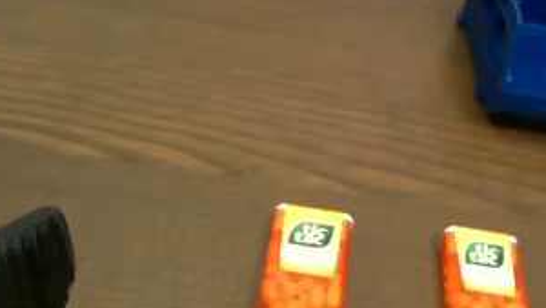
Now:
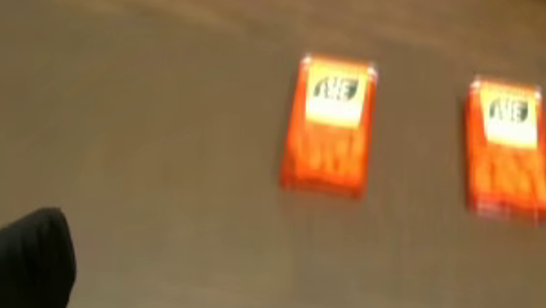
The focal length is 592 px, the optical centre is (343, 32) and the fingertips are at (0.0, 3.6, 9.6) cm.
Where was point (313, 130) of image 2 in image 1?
[287, 279]
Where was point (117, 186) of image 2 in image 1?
out of view
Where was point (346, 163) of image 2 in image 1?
out of view
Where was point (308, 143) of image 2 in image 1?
[282, 293]
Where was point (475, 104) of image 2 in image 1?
[451, 249]
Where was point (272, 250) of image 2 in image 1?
out of view
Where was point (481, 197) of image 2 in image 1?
out of view
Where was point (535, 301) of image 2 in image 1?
out of view
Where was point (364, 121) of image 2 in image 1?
[340, 269]
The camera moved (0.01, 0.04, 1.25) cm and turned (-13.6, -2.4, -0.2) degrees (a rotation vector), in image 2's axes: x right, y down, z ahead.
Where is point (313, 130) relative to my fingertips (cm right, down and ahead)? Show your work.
Match in image 1: (287, 279)
Lens distortion: small
With the camera's turn undone = (287, 279) rotated by (13.6, 2.4, 0.2) degrees = (314, 126)
Disparity in y = 126 − 130 = -4 px, too small to triangulate
Depth by eye ≈ 26.9 cm
Right of the camera = (x − centre x) × depth ÷ focal length = (313 − 343) × 26.9 ÷ 592 = -1.4 cm
Down from the camera = (y − centre y) × depth ÷ focal length = (130 − 32) × 26.9 ÷ 592 = 4.5 cm
From the fingertips = (right, down, depth) − fingertips = (-1.4, 4.5, 26.9) − (0.0, 3.6, 9.6) = (-1.4, 0.9, 17.3) cm
Between the fingers? no
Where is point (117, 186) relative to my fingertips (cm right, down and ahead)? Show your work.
Match in image 1: out of view, so can't triangulate
Depth by eye ≈ 24.7 cm
Right of the camera = (x − centre x) × depth ÷ focal length = (117 − 343) × 24.7 ÷ 592 = -9.4 cm
Down from the camera = (y − centre y) × depth ÷ focal length = (186 − 32) × 24.7 ÷ 592 = 6.4 cm
From the fingertips = (right, down, depth) − fingertips = (-9.4, 6.4, 24.7) − (0.0, 3.6, 9.6) = (-9.4, 2.8, 15.1) cm
Between the fingers? no
